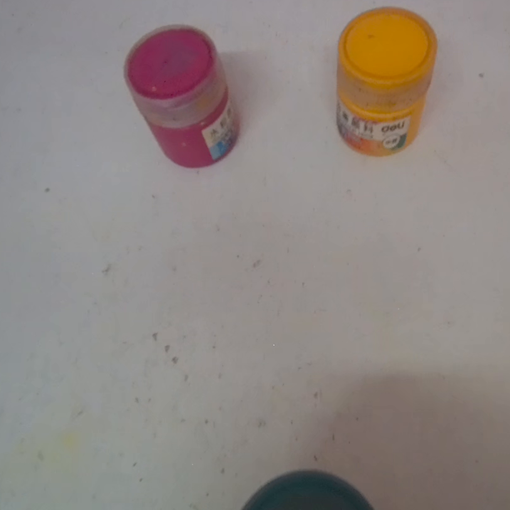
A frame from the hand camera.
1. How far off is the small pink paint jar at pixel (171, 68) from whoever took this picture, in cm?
Depth: 14.1 centimeters.
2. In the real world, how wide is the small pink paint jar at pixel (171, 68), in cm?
It's about 3.0 centimeters across.
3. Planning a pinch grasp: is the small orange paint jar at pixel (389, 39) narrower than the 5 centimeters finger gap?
Yes
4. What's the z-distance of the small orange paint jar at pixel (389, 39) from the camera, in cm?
Around 13.8 centimeters.
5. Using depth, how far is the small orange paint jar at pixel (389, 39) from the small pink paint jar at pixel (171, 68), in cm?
approx 7.3 centimeters
